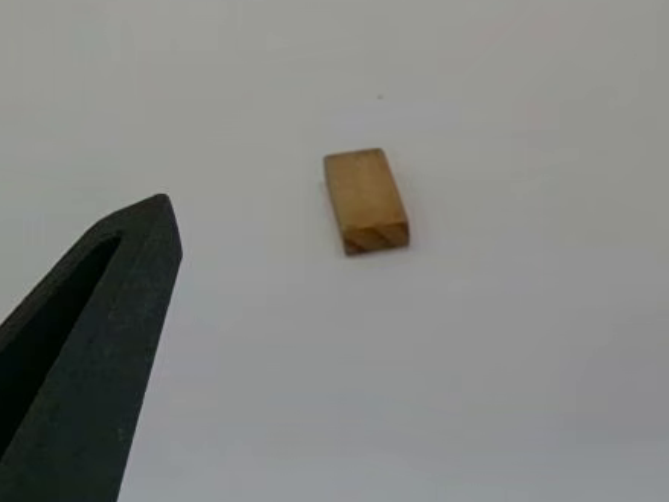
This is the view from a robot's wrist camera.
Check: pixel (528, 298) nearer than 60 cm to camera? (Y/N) Y
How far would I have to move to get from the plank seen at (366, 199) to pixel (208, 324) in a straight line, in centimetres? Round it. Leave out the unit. 9
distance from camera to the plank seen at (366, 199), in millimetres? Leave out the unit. 429
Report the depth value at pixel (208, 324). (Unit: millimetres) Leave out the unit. 397
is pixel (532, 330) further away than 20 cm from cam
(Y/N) Y
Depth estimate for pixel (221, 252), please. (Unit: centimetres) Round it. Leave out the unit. 43
